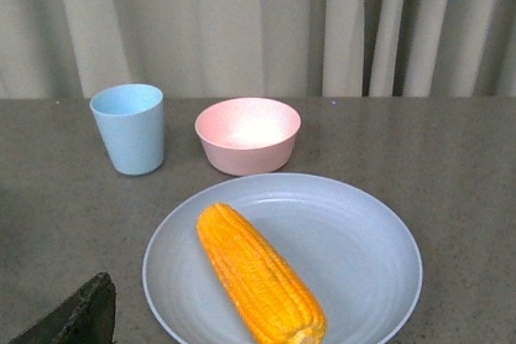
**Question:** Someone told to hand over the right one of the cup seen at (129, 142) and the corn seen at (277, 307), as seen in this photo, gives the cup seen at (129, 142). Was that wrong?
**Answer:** Yes.

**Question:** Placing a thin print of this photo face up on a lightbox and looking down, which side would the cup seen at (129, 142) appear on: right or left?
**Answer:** Left.

